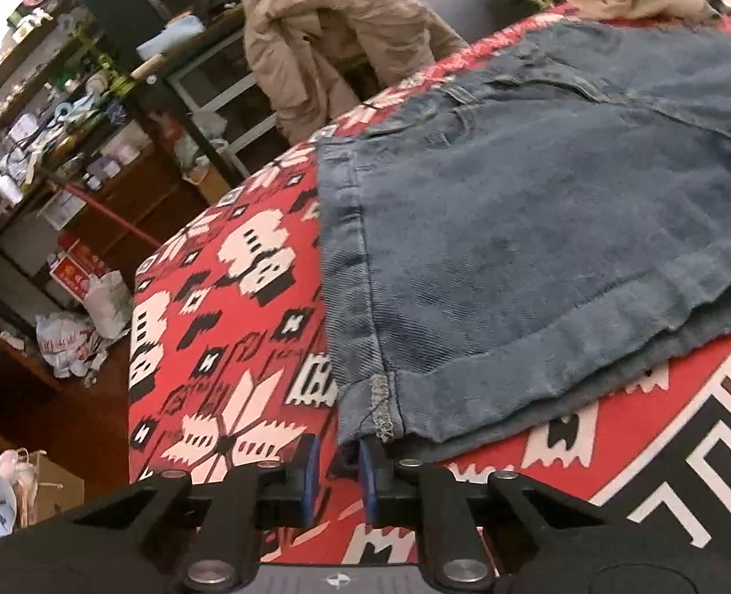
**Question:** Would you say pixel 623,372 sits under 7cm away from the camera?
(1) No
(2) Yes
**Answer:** (1)

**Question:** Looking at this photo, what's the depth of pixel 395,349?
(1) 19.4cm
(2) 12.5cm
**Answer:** (1)

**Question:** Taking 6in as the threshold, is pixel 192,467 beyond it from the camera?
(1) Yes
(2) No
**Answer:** (1)

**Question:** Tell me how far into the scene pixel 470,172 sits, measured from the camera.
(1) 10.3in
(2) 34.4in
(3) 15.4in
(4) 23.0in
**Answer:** (1)

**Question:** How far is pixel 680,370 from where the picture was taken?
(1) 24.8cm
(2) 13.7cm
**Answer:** (2)

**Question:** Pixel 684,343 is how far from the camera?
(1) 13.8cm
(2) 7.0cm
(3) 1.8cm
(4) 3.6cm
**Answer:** (1)

